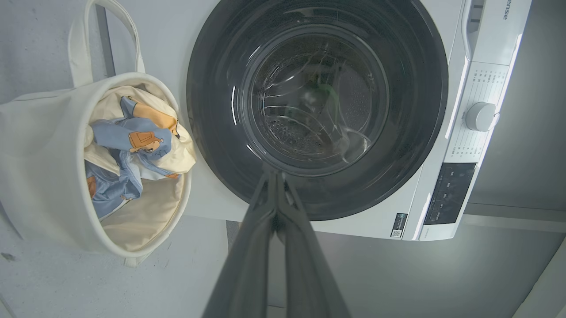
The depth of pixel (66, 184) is 251 mm.
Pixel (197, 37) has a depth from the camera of 387 mm.
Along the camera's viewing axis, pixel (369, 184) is 448 mm out.
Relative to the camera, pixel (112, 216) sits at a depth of 414 mm.
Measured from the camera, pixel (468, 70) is 427 mm away.
